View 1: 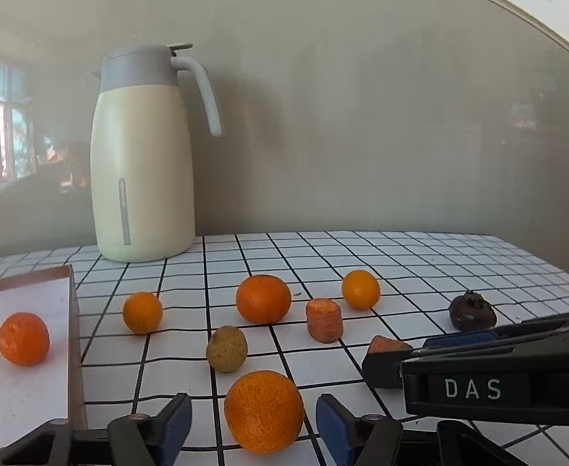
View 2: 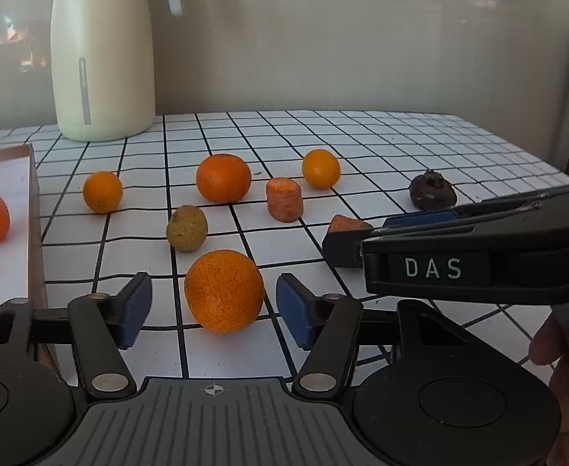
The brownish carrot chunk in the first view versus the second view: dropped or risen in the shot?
dropped

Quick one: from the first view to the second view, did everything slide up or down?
up

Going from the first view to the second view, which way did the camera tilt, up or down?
down

